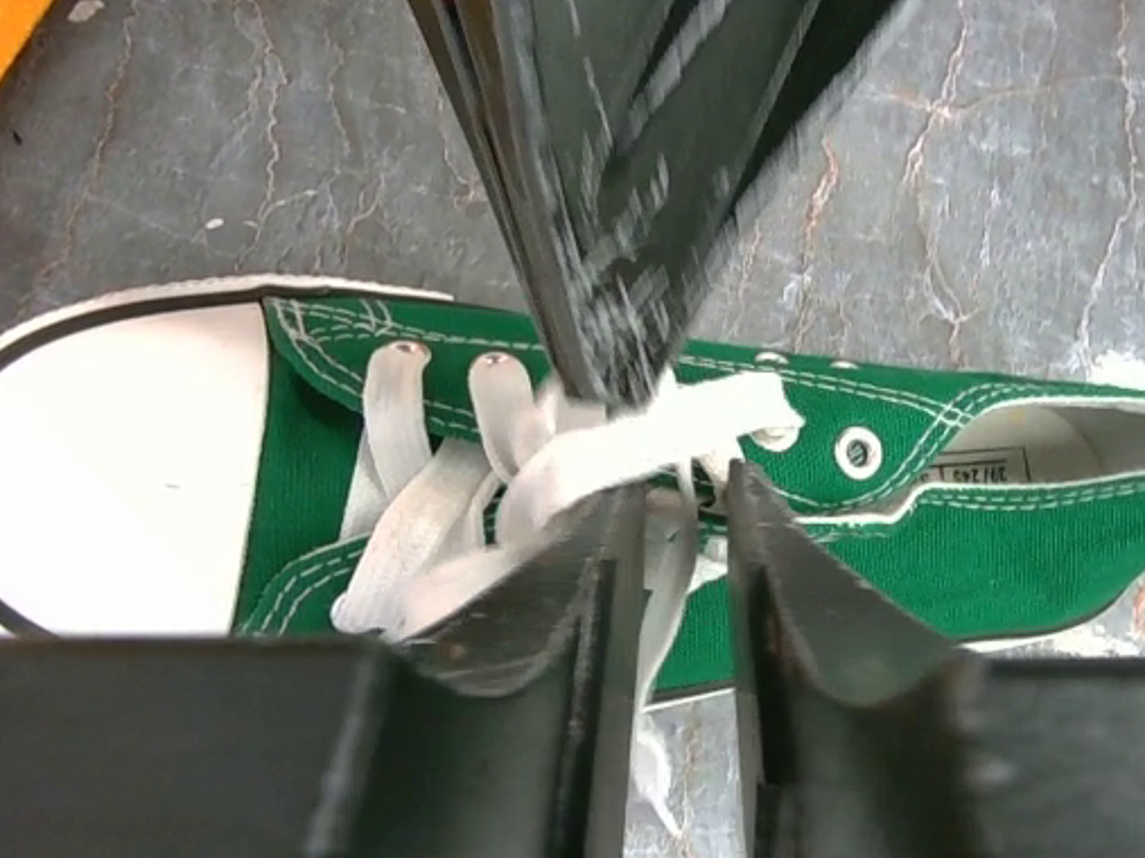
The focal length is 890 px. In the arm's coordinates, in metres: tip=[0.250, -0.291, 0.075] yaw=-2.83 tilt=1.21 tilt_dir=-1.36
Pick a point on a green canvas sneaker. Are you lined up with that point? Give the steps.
Green canvas sneaker: at (258, 452)
Where the gripper would land if it went straight down: (685, 486)
Gap right in the picture: about -0.072 m
Gap up in the picture: about 0.006 m
Picture right, in the arm's axes = (cos(yaw), sin(yaw)) = (cos(-2.83), sin(-2.83)) = (-0.952, -0.307)
Picture up, in the arm's axes = (-sin(yaw), cos(yaw)) = (0.307, -0.952)
Move = gap right * picture right + gap up * picture up = -0.072 * (-0.952, -0.307) + 0.006 * (0.307, -0.952) = (0.070, 0.016) m
Target = tip + move = (0.250, -0.291) + (0.070, 0.016) = (0.320, -0.275) m
Distance to move = sqrt(0.070^2 + 0.016^2) = 0.072 m
Lined up (within 0.02 m)? 0.072 >= 0.02, so no
